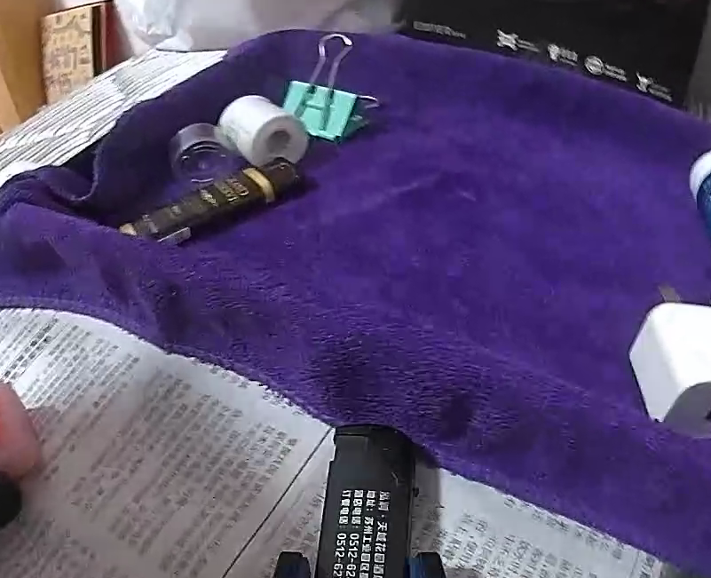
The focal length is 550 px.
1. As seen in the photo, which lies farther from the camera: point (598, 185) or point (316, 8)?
point (316, 8)
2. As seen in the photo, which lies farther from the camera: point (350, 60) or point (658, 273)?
point (350, 60)
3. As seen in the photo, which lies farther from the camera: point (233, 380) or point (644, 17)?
point (644, 17)
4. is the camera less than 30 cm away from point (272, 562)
yes
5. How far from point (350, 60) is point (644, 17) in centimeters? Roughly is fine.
19
